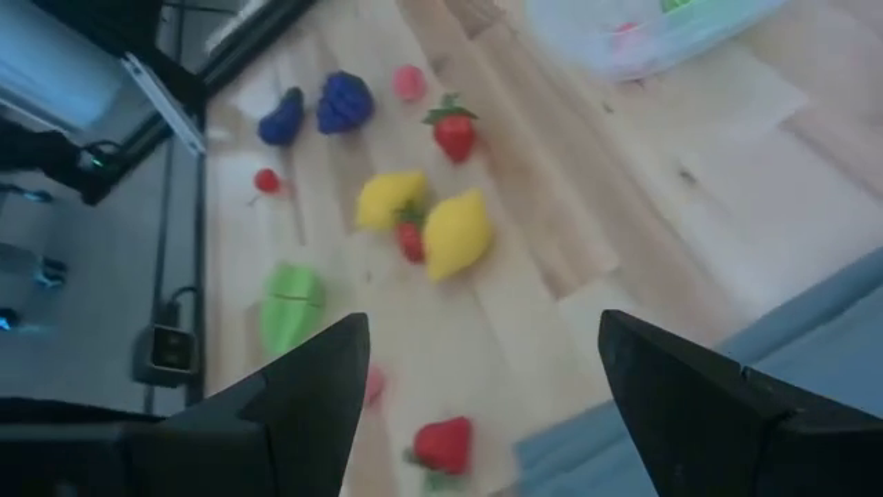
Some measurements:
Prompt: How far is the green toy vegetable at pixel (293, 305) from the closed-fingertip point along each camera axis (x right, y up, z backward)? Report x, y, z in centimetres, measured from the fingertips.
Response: -12.7, -2.3, -23.8

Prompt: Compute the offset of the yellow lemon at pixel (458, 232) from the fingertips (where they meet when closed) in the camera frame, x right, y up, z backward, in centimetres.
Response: -0.1, 3.0, -17.7

